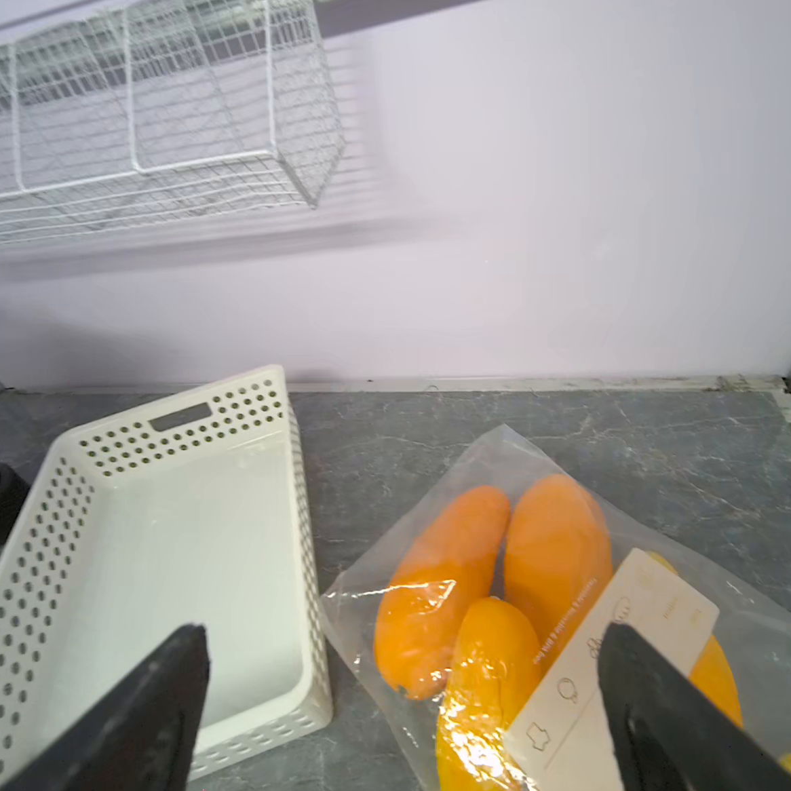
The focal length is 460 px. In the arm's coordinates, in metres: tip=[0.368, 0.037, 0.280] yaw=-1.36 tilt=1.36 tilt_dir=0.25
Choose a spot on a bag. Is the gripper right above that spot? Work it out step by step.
Bag: pixel (448, 598)
Where the gripper would land: below the image
Offset right in the image ≈ -0.002 m
Offset up in the image ≈ 0.115 m
Image right, in the arm's axes = (cos(yaw), sin(yaw)) = (cos(-1.36), sin(-1.36)) = (0.209, -0.978)
Image up, in the arm's axes = (-sin(yaw), cos(yaw)) = (0.978, 0.209)
Move = offset right × image right + offset up × image up = -0.002 × (0.209, -0.978) + 0.115 × (0.978, 0.209) = (0.112, 0.026) m
Goal = tip + move = (0.368, 0.037) + (0.112, 0.026) = (0.480, 0.063) m
Length of the move = √(0.112² + 0.026²) = 0.115 m
Lined up (within 0.02 m)? 0.115 ≥ 0.02, so no
